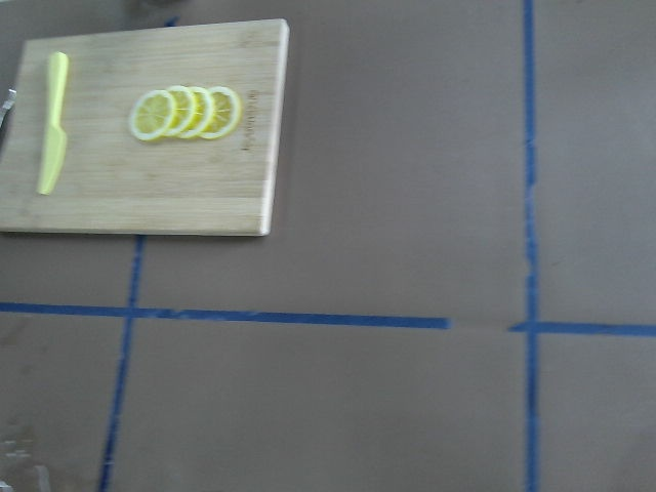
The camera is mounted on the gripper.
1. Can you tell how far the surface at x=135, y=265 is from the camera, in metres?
0.507 metres
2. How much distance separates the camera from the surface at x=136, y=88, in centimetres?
53.3 centimetres
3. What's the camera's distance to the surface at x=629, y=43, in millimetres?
460 millimetres
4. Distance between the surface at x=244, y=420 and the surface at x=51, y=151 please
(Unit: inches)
14.4 inches
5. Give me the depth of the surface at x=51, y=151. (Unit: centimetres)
53.1 centimetres
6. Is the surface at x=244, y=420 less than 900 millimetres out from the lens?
yes
